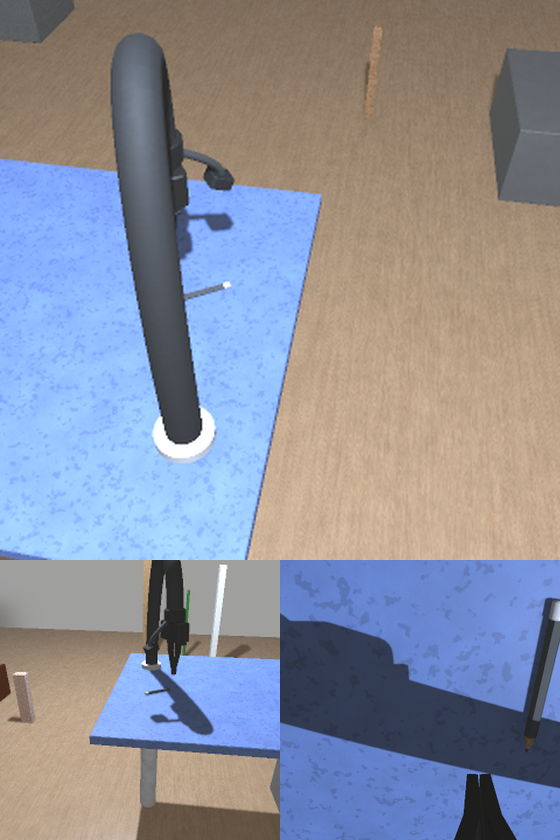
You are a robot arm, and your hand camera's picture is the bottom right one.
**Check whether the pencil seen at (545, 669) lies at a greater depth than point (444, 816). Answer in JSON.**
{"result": false}

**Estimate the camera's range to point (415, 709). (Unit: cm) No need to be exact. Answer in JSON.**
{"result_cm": 21}

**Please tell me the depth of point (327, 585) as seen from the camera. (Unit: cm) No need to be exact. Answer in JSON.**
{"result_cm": 18}

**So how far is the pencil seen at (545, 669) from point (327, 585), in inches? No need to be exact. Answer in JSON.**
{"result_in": 6}

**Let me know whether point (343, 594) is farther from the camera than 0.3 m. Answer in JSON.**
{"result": false}

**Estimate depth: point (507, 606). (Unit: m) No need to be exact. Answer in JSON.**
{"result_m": 0.16}

